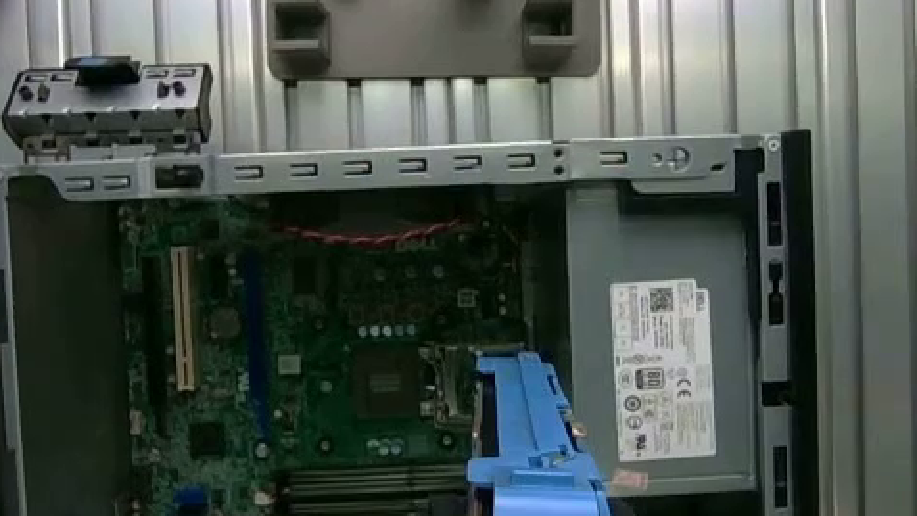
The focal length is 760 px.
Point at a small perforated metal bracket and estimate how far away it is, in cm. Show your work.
Position in the image: (106, 114)
Edges: (2, 113), (208, 100)
Size in the image = √((208 − 2)² + (113 − 100)²) = 206 px
Real size ≈ 9.2 cm
Distance from the camera = focal length × real size ÷ size in the image = 760 × 9.2 ÷ 206 = 33.9 cm
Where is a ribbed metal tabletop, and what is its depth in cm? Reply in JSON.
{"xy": [902, 0], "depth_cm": 48.6}
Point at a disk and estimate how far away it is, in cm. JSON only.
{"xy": [538, 507], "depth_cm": 12.0}
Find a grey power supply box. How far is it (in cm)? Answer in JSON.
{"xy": [662, 384], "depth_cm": 32.6}
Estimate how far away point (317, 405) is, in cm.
46.2
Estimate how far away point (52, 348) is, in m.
0.350
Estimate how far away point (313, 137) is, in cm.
47.3
